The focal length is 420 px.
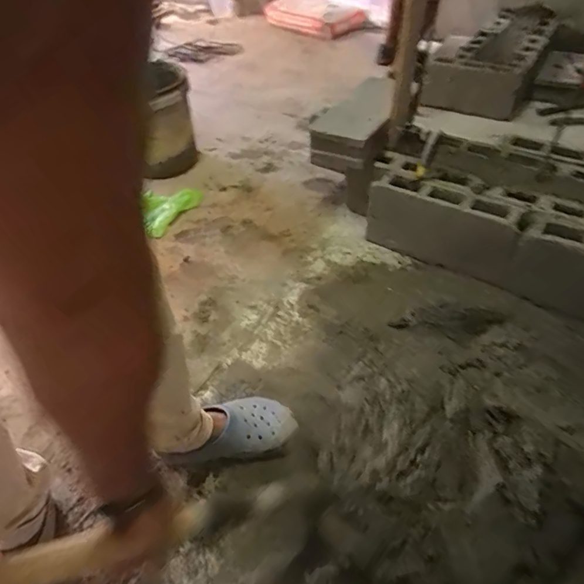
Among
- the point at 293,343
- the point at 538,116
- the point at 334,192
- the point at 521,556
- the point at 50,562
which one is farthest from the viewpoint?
the point at 538,116

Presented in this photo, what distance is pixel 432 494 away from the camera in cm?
68.8

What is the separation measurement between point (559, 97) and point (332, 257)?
4.244 ft

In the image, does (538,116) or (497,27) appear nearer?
(538,116)

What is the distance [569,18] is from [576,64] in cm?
21.6

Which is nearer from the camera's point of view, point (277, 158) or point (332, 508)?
point (332, 508)

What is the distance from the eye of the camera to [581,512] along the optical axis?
0.67m

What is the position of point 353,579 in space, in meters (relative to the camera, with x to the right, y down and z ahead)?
(0.103, 0.478, 0.696)

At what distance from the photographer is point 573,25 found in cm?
164.0

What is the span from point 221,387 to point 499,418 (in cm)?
58.1

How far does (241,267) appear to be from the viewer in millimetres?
1250

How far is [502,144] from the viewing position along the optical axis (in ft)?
4.00

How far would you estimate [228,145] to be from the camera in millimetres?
1711

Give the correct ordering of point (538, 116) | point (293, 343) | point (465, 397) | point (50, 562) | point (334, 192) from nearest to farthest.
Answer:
1. point (50, 562)
2. point (465, 397)
3. point (293, 343)
4. point (334, 192)
5. point (538, 116)

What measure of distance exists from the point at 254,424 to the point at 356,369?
0.817 feet

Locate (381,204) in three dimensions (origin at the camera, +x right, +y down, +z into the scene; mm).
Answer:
(254, -249, 1189)

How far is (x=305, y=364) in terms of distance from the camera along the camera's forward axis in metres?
1.00

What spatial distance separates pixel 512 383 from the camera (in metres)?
0.82

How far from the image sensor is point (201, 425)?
2.640 ft

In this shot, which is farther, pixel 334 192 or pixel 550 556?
pixel 334 192

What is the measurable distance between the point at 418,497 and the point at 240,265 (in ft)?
2.60

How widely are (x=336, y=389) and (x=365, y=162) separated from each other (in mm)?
645

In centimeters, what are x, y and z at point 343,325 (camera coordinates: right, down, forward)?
(13.2, 8.6, 106.3)
